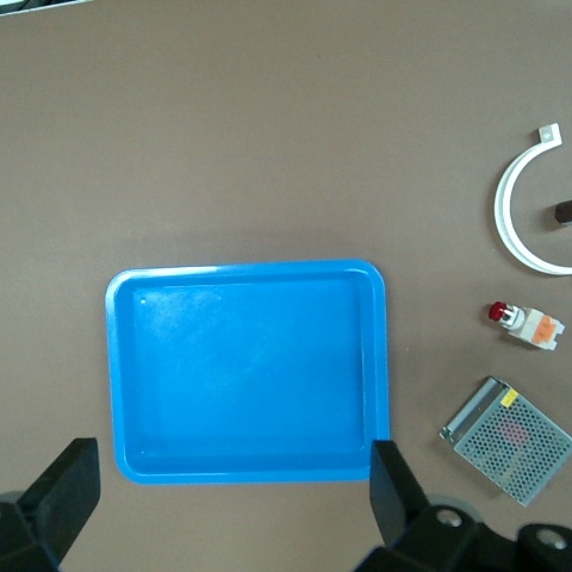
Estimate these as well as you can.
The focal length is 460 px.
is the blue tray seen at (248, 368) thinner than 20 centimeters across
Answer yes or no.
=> no
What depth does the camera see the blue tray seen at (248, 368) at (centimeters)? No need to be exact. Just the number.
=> 58
